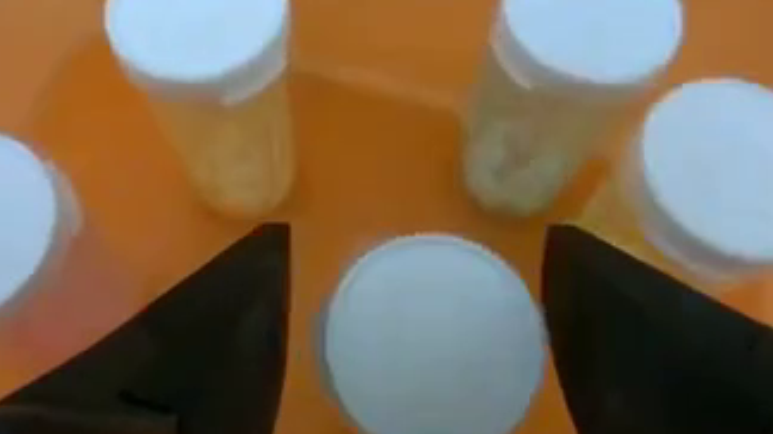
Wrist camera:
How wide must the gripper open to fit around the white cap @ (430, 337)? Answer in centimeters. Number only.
2.6
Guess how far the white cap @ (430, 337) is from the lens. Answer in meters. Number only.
0.091
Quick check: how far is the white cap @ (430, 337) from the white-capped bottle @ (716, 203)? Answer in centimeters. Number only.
4.1
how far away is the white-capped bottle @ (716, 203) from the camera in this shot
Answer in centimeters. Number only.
9.8
